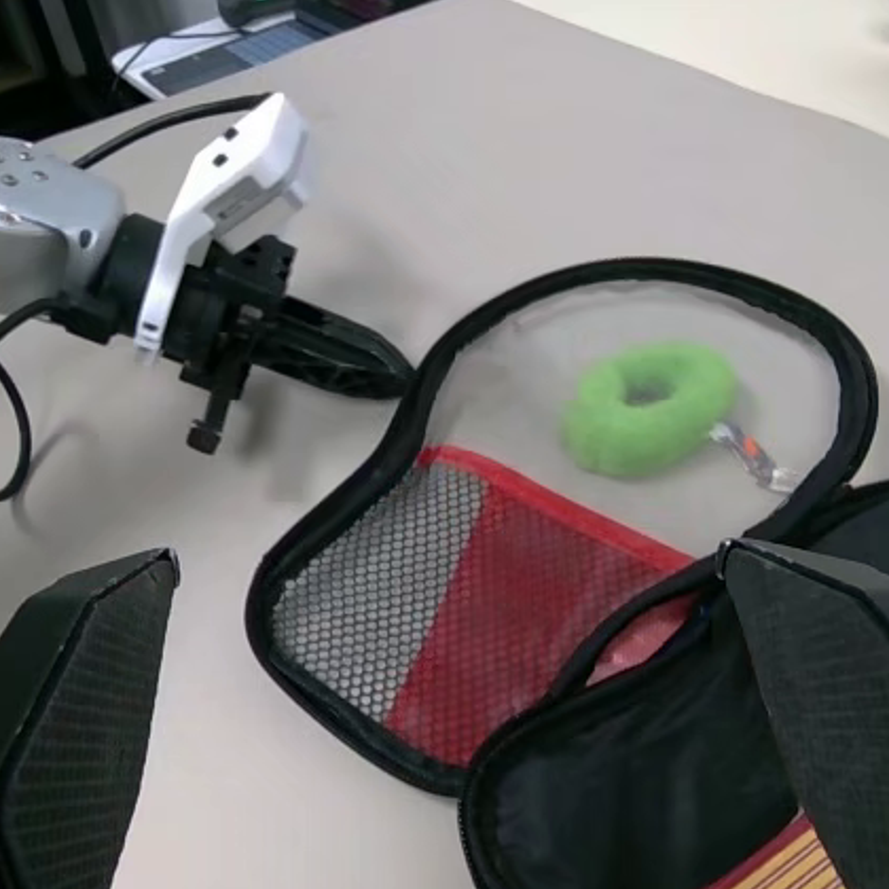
The fuzzy green pompom measures 7.4 centimetres across.
